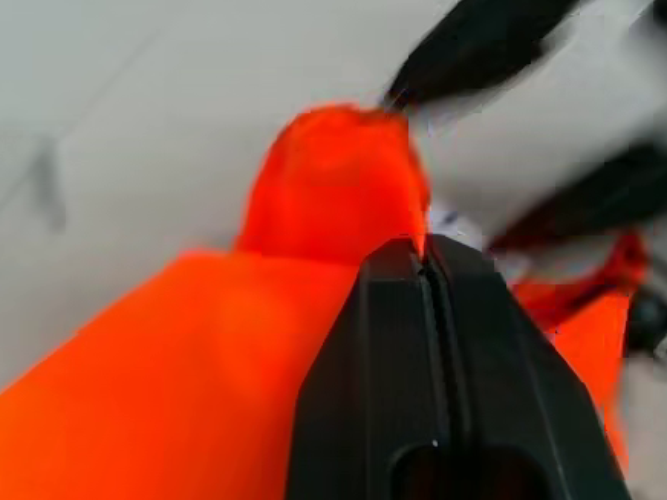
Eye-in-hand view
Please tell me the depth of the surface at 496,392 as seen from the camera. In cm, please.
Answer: About 6.1 cm.
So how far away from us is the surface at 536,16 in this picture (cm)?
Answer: About 14.2 cm.
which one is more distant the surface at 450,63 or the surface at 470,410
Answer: The surface at 450,63.
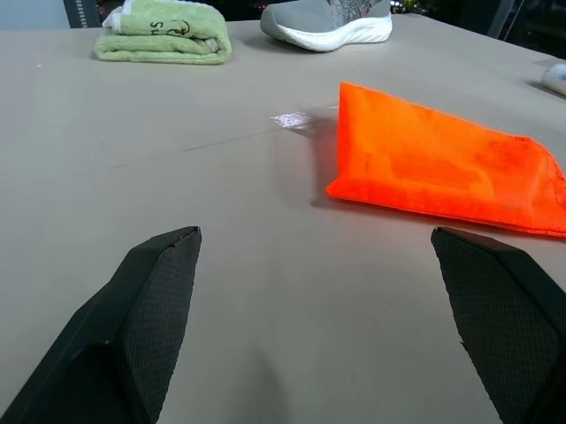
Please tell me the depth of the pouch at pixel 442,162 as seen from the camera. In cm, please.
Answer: About 24.8 cm.
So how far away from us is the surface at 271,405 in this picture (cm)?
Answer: About 12.5 cm.
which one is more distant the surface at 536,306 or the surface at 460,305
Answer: The surface at 460,305.
